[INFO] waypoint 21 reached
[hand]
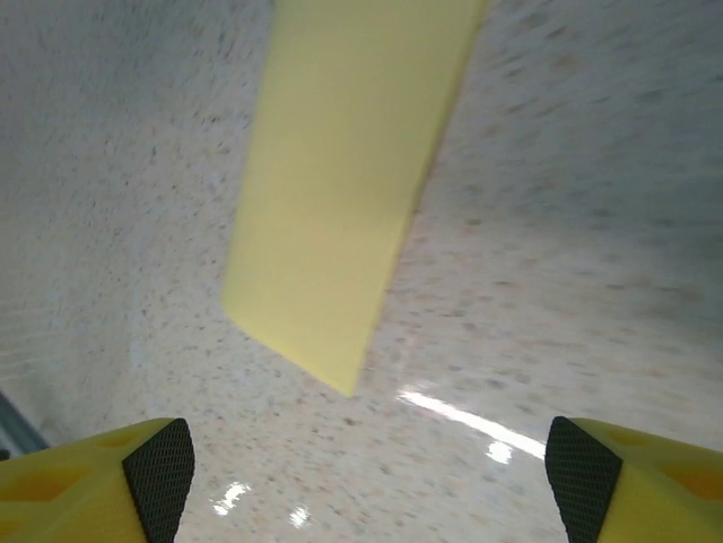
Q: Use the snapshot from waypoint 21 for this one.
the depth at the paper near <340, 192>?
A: About 7.1 inches.
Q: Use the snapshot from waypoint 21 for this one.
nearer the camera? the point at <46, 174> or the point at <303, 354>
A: The point at <303, 354>.
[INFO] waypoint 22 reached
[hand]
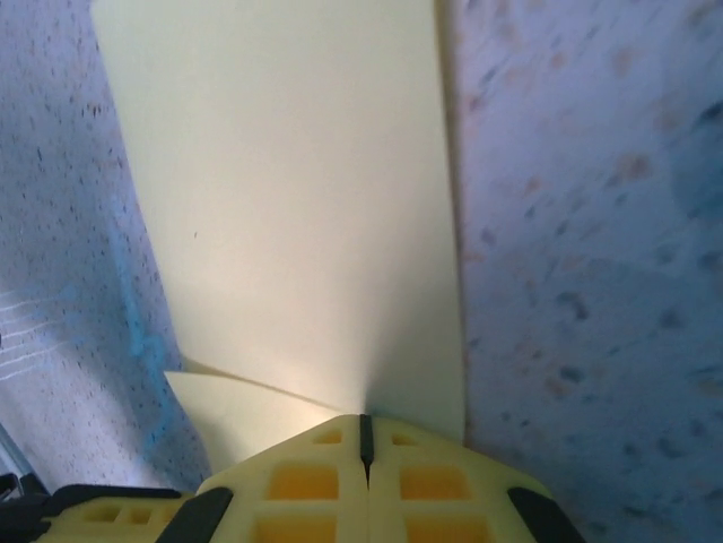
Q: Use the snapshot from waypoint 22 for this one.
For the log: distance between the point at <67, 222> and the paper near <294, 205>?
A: About 5.5 inches.
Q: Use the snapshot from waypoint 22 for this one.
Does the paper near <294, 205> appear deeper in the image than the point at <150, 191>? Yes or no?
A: No.
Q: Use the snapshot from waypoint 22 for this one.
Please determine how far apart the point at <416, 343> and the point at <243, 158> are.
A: About 2.2 inches.
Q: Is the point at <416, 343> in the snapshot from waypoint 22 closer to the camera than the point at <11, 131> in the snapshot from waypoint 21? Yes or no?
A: Yes.
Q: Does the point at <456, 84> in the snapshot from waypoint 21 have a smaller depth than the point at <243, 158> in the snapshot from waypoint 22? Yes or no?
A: No.
